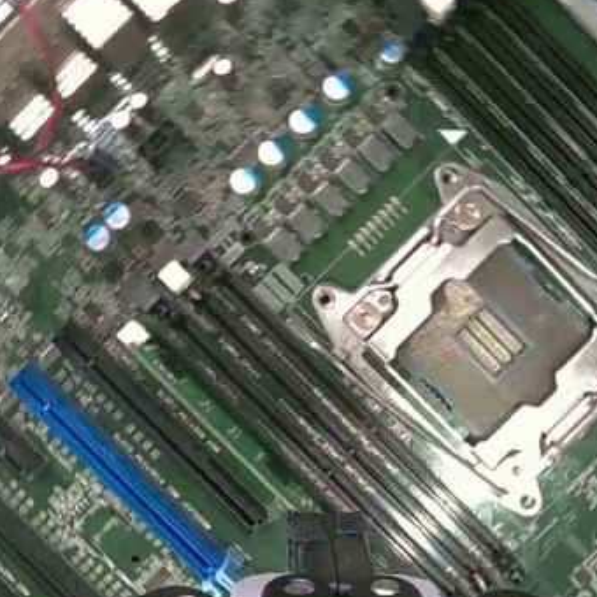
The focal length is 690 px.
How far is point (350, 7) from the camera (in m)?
0.223
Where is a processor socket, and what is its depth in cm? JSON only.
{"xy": [485, 332], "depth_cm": 22.5}
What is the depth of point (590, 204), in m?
0.224
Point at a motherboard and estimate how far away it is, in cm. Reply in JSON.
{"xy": [380, 253], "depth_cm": 22.7}
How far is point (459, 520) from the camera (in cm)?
22.8
